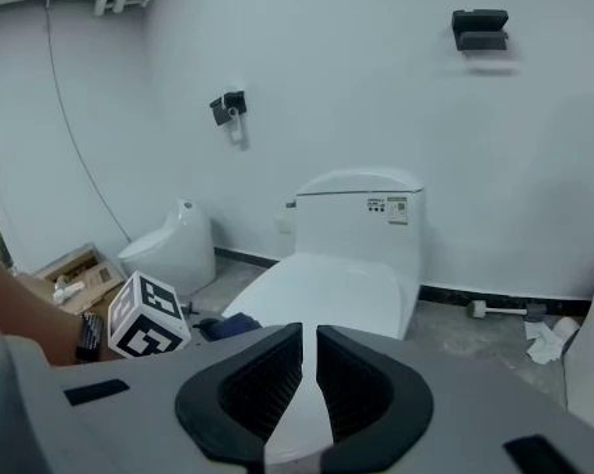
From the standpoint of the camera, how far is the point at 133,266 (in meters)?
0.983

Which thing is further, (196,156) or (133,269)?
(196,156)

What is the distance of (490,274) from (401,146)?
2.105 ft

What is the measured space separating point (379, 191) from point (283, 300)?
35.1 cm

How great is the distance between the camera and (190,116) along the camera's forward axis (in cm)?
116.4

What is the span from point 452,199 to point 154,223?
1973mm

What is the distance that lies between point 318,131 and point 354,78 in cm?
25.6

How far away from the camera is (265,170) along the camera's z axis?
1021mm

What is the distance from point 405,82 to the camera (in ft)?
1.661

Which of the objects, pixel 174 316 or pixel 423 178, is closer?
pixel 174 316

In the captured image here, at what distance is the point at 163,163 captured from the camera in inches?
57.95

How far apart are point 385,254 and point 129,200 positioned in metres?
1.778

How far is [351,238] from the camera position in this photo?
554 mm

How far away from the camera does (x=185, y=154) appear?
1379 mm

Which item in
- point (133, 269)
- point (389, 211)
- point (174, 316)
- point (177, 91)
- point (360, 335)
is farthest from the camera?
point (177, 91)

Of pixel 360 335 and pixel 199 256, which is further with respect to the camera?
pixel 199 256

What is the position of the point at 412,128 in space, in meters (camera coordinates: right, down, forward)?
(0.398, -0.377, 0.567)

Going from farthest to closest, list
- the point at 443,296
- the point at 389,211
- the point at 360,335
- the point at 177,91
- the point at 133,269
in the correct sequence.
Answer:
the point at 177,91 → the point at 133,269 → the point at 443,296 → the point at 389,211 → the point at 360,335

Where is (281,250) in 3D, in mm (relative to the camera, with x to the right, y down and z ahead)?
(-99, 87, 1239)

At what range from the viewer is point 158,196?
1485 millimetres

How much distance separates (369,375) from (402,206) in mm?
456

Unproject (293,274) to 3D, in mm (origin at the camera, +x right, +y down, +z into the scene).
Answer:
(-10, 93, 488)

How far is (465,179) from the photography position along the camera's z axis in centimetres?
53.8
